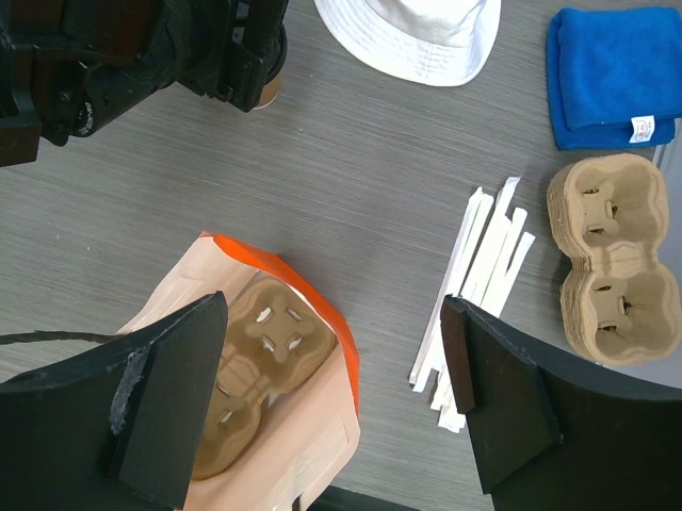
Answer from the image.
Pick the nearer of the folded blue cloth at [618, 75] and point [190, 395]. Tell me briefly.
Point [190, 395], I think.

Can you tell how far point [452, 345] is from the camera? Answer in a sentence.
I'd say 144mm.

How far away does the brown cup carrier at [261, 363] sit from the point where this was shot? Answer in a sentence.
It's 441mm away.

Tell me if point [474, 272] is beyond 300mm from the camera. Write 1 for yes and 0 for no.
1

Say which is nearer to the lens: point [428, 136] or point [439, 22]. Answer in a sentence.
Point [439, 22] is the nearer one.

Depth reading at point [475, 280]? Answer in a sentence.
I'd say 477mm.

